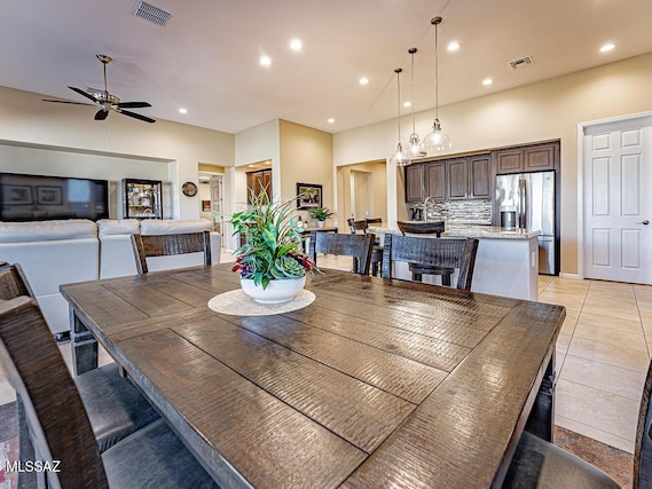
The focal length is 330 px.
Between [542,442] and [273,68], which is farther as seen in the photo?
[273,68]

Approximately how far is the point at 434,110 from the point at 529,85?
1.56 m

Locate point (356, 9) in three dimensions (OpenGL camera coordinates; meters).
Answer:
(0.31, 2.33, -3.26)

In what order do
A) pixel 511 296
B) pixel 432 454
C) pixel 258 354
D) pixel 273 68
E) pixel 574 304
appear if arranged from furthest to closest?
1. pixel 273 68
2. pixel 574 304
3. pixel 511 296
4. pixel 258 354
5. pixel 432 454

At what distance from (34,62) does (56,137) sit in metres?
1.55

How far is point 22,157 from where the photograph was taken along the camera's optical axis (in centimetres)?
566

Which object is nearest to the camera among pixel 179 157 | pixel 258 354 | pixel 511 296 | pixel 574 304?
pixel 258 354

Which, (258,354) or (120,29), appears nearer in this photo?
(258,354)

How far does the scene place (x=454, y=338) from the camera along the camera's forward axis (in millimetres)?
882

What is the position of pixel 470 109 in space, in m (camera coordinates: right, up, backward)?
(2.55, 2.39, -5.80)

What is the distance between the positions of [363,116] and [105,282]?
6.01 meters

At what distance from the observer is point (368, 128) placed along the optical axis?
722 cm

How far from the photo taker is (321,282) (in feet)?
5.28

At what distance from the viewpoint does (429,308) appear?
3.76 ft

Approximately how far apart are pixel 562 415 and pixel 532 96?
5.13 metres

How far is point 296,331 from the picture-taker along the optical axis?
3.13ft

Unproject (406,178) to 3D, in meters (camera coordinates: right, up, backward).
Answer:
(1.71, 1.42, -7.02)

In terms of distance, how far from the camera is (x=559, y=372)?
215 cm

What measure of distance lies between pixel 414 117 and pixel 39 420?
22.9 feet

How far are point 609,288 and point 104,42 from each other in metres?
6.98

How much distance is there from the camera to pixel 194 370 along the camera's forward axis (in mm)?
724

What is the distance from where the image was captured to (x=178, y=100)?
5.62 meters

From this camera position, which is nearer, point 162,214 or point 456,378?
point 456,378
